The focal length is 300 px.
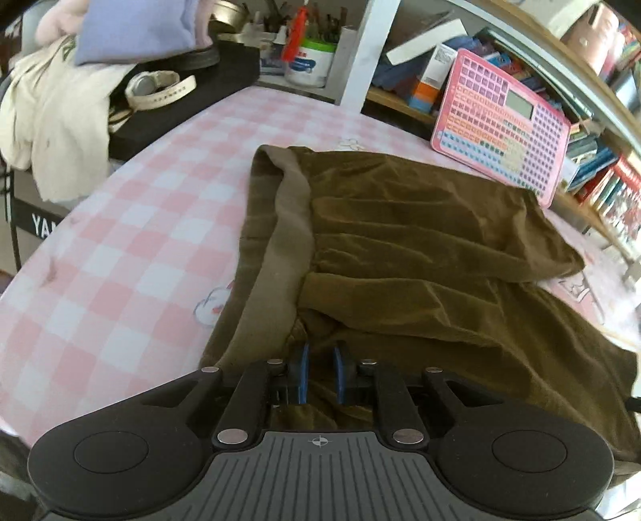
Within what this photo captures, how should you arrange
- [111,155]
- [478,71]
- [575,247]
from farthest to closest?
[575,247] > [478,71] > [111,155]

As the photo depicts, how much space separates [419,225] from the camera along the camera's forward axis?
0.789 ft

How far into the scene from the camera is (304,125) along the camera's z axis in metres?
0.377

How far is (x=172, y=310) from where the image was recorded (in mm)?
166

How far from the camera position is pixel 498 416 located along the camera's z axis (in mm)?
60

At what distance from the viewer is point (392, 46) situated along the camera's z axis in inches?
15.18

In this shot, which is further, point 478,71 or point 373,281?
point 478,71

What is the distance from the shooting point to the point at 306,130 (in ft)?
1.208

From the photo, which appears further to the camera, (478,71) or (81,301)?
(478,71)

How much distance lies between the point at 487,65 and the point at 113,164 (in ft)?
1.996

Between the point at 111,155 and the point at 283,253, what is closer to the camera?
the point at 283,253

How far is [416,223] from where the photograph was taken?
242mm

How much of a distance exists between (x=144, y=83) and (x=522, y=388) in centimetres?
50.8

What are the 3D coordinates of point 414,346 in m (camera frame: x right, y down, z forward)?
(0.054, 0.041, 0.166)

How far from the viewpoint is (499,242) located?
27.6 centimetres

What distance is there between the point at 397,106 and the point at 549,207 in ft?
1.378

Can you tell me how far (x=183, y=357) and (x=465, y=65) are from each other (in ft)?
1.894

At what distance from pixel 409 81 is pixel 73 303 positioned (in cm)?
60.3

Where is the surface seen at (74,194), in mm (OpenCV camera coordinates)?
(-319, -106, 278)

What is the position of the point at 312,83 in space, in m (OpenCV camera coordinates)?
(-0.018, -0.380, 0.501)

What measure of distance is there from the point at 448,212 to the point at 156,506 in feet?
0.915

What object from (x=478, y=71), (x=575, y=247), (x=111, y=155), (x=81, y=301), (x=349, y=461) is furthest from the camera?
(x=575, y=247)

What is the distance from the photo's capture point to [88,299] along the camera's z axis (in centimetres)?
15.1
